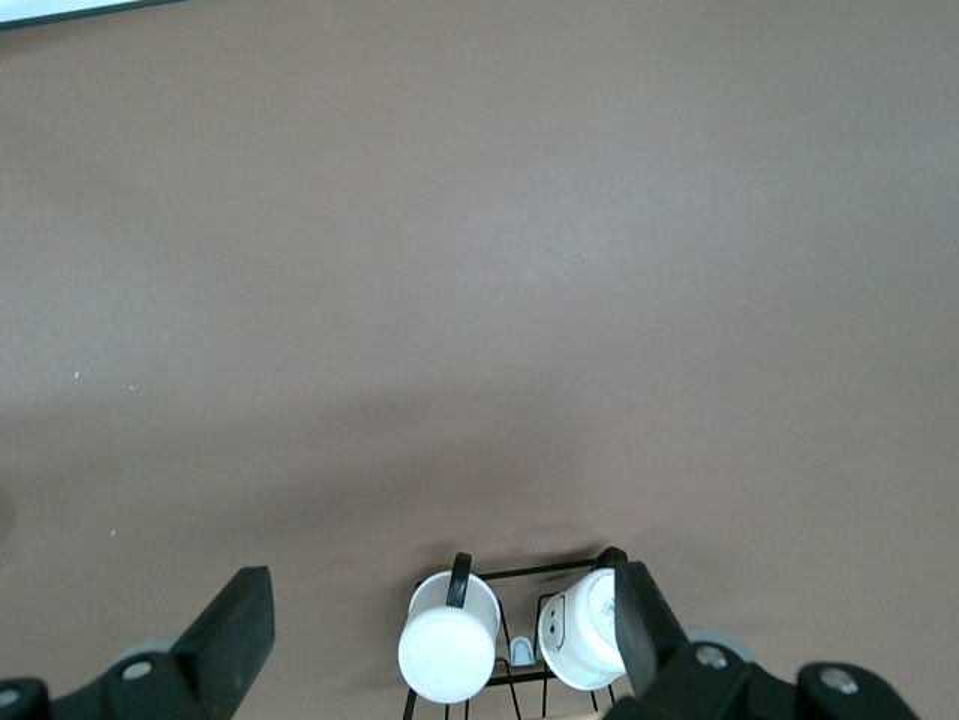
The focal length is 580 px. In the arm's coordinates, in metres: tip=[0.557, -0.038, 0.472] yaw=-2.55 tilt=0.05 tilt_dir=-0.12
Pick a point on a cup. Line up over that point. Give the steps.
Cup: pixel (447, 641)
Going straight down, the gripper lands at: (485, 380)
Gap right in the image ~ -0.032 m
Gap up in the image ~ -0.210 m
Image right, in the arm's axes = (cos(yaw), sin(yaw)) = (cos(-2.55), sin(-2.55)) = (-0.830, -0.558)
Image up, in the arm's axes = (-sin(yaw), cos(yaw)) = (0.558, -0.830)
Move = gap right * image right + gap up * image up = -0.032 * (-0.830, -0.558) + (-0.210) * (0.558, -0.830) = (-0.091, 0.192) m
Goal = tip + move = (0.557, -0.038) + (-0.091, 0.192) = (0.466, 0.154) m
Distance to move = sqrt((-0.091)**2 + 0.192**2) = 0.212 m
Lined up to begin with (within 0.02 m)? 0.212 >= 0.02, so no
